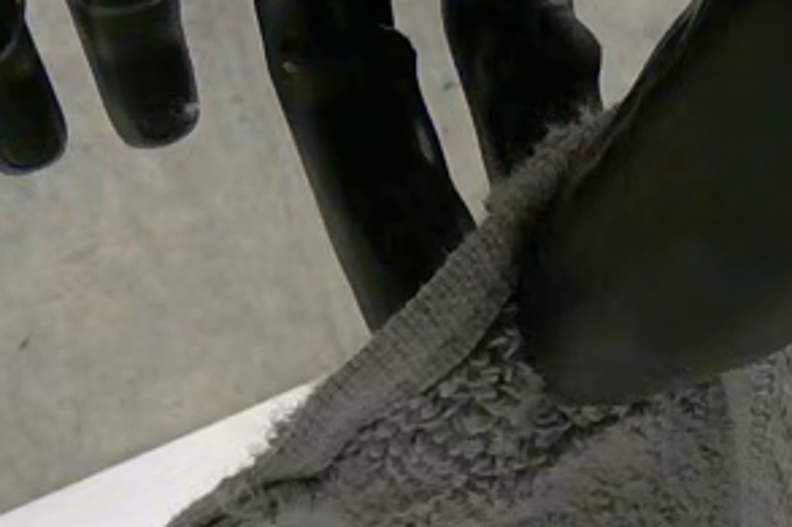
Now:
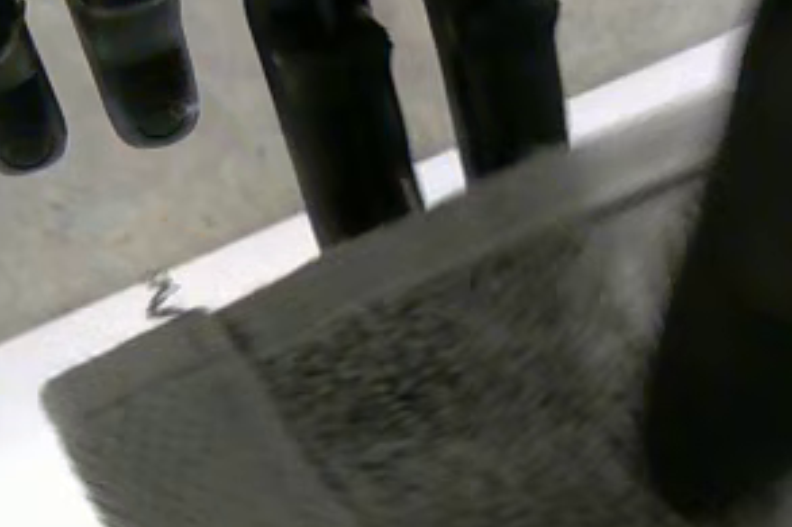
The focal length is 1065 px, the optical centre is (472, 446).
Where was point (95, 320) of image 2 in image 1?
[153, 466]
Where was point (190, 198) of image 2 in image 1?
[226, 374]
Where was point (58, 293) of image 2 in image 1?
[128, 442]
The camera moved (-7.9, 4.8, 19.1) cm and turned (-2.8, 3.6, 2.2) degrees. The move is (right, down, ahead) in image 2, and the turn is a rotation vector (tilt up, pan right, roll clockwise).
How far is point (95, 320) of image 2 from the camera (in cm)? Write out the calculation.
In image 1: (153, 466)
Lens distortion: small
With the camera's turn undone = (153, 466) rotated by (2.8, -3.6, -2.2) degrees = (79, 428)
Disparity in y = 428 - 320 = 108 px
Pixels from centre = 428 - 446 = -18 px
Depth = (focal length * move down - pixels from centre * move ahead) / disparity = (1065 * 4.8 - (-18) * 19.1) / 108 = (5112 - (-343.8)) / 108 = 5455.8 / 108 = 50.5 cm
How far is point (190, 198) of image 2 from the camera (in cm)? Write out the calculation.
In image 1: (226, 374)
Lens distortion: small
With the camera's turn undone = (226, 374) rotated by (2.8, -3.6, -2.2) degrees = (149, 331)
Disparity in y = 331 - 198 = 133 px
Pixels from centre = 331 - 446 = -115 px
Depth = (focal length * move down - pixels from centre * move ahead) / disparity = (1065 * 4.8 - (-115) * 19.1) / 133 = (5112 - (-2196.5)) / 133 = 7308.5 / 133 = 55.0 cm
